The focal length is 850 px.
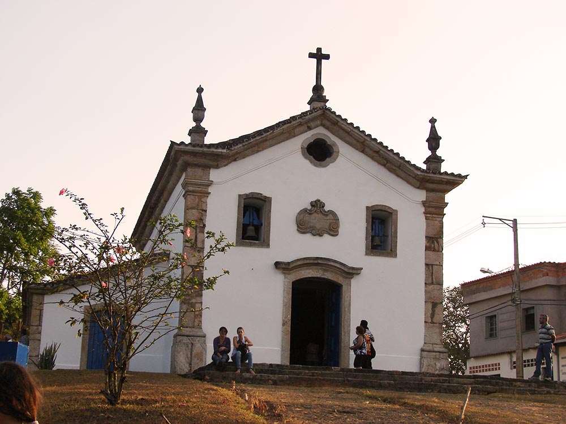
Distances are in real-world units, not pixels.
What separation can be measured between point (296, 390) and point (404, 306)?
268 inches

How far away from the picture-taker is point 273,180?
20.2 metres

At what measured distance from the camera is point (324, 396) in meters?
13.4

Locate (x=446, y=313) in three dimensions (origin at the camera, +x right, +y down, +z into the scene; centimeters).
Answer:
(985, 613, 5103)

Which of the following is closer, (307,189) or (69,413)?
(69,413)

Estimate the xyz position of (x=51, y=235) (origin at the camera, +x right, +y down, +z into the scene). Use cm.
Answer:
(-340, 35, 1245)

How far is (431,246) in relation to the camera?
68.8ft

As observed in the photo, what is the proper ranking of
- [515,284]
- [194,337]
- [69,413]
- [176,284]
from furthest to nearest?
[515,284] → [194,337] → [176,284] → [69,413]

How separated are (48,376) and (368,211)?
876 centimetres

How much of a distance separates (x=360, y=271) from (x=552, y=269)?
60.8 ft

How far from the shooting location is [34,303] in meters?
21.2

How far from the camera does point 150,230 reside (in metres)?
26.4

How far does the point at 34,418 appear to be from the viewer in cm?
476

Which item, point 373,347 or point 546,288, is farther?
point 546,288

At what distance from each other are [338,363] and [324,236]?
119 inches

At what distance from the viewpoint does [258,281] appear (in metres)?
19.5

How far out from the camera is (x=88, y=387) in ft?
43.9

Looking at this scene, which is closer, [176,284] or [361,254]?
[176,284]

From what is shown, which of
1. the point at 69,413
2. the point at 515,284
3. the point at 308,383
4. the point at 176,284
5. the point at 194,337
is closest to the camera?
the point at 69,413

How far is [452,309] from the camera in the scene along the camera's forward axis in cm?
5116

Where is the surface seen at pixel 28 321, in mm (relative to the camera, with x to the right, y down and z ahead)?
(-6502, 2799, 21609)

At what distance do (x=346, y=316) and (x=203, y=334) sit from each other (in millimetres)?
3462

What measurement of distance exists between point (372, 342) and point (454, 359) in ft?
103
